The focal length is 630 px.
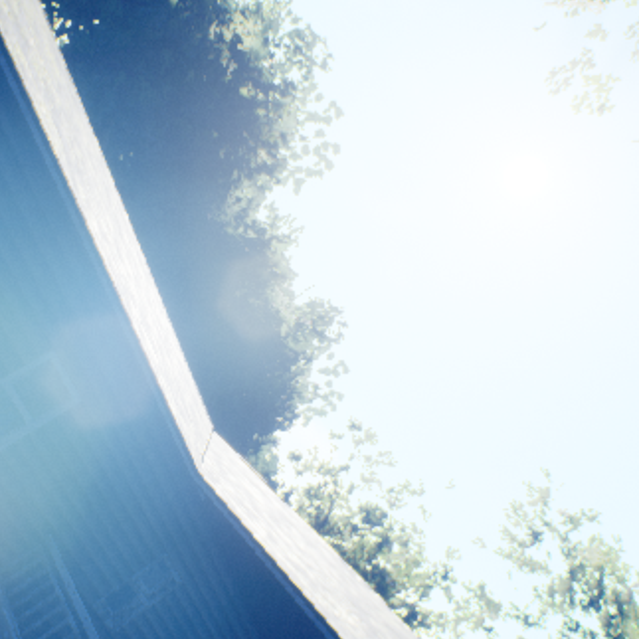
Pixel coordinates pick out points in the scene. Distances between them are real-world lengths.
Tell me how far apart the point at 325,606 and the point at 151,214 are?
41.7 m

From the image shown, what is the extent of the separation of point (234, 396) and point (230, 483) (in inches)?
1514

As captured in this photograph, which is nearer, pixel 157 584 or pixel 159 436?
pixel 159 436

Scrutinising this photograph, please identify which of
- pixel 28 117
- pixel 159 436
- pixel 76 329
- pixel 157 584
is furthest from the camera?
pixel 157 584

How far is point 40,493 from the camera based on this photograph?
9.18 metres

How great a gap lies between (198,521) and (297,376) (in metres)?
39.7

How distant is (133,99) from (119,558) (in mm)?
34544

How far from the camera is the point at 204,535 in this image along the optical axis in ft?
39.1

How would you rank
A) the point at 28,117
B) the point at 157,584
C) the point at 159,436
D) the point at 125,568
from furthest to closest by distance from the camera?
the point at 157,584 > the point at 125,568 > the point at 159,436 > the point at 28,117

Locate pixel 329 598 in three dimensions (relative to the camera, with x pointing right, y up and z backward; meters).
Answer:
(0.06, -3.75, -8.65)

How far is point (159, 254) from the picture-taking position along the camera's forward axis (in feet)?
142

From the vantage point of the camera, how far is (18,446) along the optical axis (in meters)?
8.64

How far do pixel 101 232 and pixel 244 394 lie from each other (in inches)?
1669

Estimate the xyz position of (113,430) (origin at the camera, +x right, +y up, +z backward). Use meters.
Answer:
(-3.31, -1.77, -9.64)

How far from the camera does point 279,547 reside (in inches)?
359

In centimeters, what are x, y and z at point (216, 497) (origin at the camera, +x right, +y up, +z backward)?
(-153, -256, -895)

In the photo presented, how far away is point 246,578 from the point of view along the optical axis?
443 inches

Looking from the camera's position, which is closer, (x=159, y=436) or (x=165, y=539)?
(x=159, y=436)

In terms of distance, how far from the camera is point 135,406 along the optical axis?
31.9 ft

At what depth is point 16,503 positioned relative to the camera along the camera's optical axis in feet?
29.4

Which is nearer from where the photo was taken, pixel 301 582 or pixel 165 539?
pixel 301 582

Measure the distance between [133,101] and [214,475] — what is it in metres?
34.4

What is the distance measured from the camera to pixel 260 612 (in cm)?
1213
